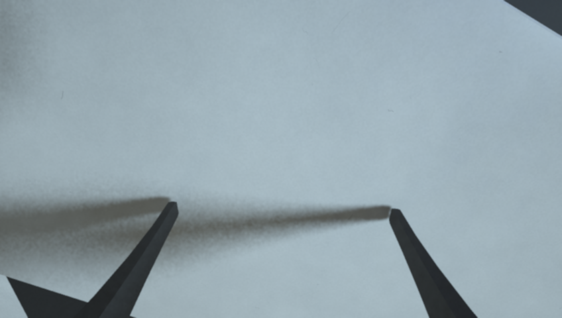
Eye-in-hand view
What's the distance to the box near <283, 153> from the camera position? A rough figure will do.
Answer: 94 millimetres
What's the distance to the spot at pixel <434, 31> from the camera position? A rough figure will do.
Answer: 76 millimetres
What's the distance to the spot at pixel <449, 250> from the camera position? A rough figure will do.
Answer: 110 millimetres
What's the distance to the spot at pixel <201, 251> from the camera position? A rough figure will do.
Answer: 116 millimetres
